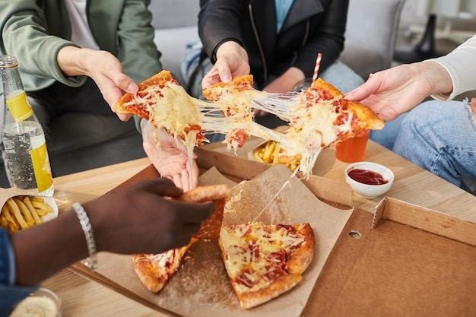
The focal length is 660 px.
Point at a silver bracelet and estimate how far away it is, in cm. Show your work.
Position in the image: (87, 235)
Edge pixels: (79, 203), (94, 270)
Size in pixels = sqrt((94 - 79)**2 + (270 - 203)**2) = 69 px
True size ~ 8.0 cm
Depth = focal length * true size / size in pixels = 660 * 8.0 / 69 = 76.5 cm
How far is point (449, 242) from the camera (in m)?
1.028
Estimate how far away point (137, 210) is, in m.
0.786
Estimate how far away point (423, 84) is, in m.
1.115
